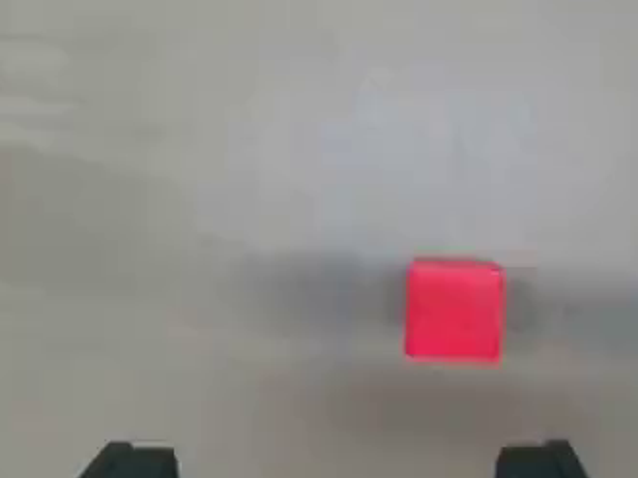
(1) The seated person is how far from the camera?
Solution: seated person not found
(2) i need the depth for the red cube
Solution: 38.4 centimeters
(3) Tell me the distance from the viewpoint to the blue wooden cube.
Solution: not in the image
